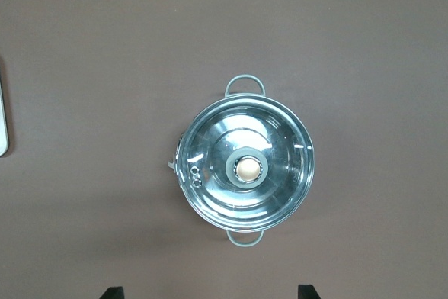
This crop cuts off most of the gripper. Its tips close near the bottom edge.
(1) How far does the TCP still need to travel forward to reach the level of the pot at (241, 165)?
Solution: Estimated 12.1 in.
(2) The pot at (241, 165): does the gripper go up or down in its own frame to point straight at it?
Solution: Move the gripper up.
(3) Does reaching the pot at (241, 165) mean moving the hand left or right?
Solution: Hmm, right.
